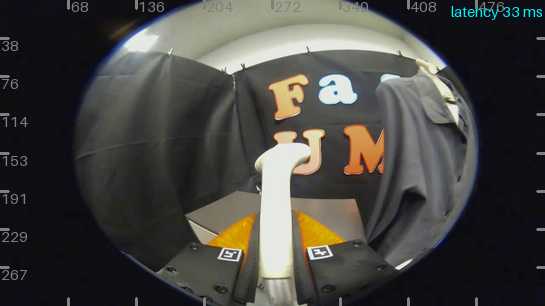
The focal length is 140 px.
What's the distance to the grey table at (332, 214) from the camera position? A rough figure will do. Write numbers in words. Thirty-seven centimetres.
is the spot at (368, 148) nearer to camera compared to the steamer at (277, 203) No.
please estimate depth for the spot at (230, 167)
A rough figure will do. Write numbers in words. Ninety-five centimetres.
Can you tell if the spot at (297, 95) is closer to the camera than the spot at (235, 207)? No.
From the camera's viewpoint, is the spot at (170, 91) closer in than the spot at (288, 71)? Yes.
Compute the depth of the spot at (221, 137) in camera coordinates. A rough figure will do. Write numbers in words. Eighty-nine centimetres.
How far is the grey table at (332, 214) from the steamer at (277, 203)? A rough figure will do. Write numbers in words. Thirty-four centimetres.
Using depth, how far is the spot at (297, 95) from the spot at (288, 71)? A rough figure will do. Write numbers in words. Twenty-six centimetres.
